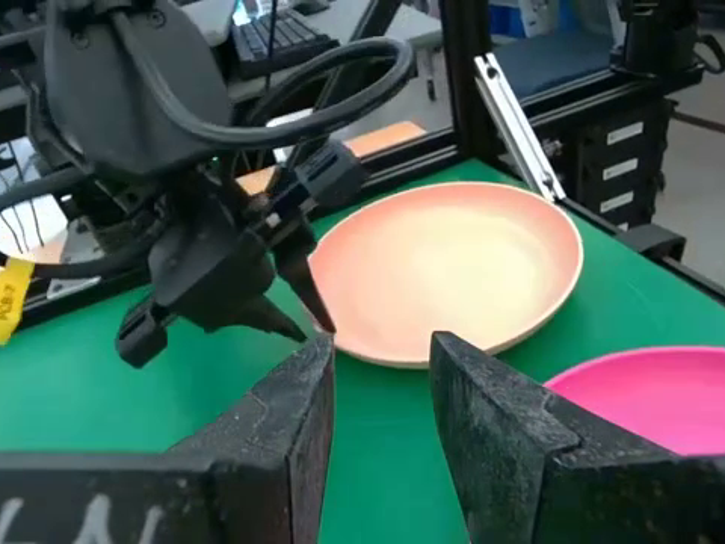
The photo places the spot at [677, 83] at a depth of 574mm.
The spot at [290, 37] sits 800mm from the camera.
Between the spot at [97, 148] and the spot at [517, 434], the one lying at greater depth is the spot at [97, 148].
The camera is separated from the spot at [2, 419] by 348mm.
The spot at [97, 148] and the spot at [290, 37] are 721mm apart.
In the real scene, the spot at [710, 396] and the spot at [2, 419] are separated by 451mm, point to point.
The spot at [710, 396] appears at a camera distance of 237mm.
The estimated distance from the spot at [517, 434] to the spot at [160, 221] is 231mm.
